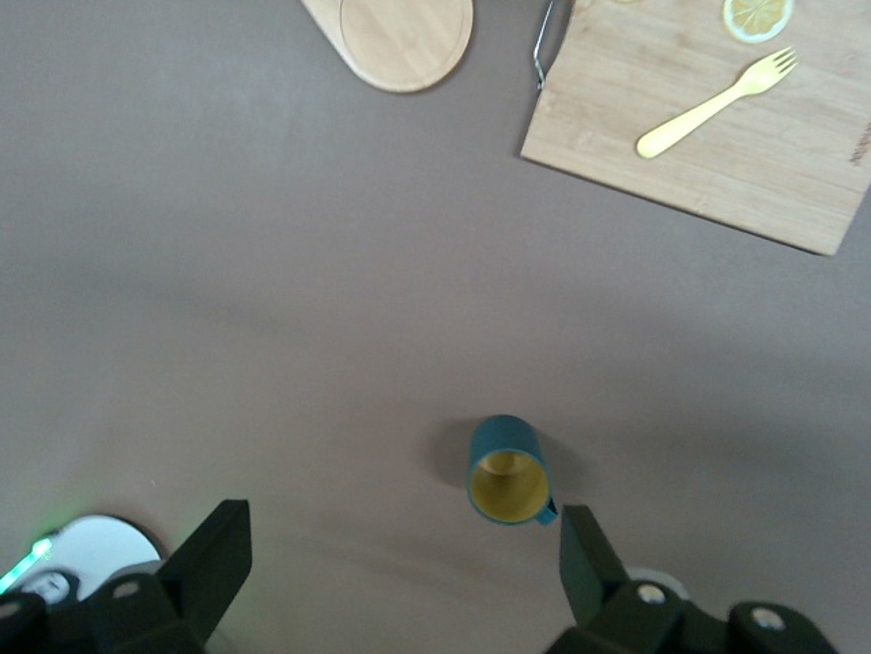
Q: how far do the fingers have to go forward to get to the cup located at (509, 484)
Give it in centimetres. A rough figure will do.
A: 39
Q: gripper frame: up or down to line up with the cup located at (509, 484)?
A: down
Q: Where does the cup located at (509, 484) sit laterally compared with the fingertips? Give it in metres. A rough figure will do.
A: 0.09 right
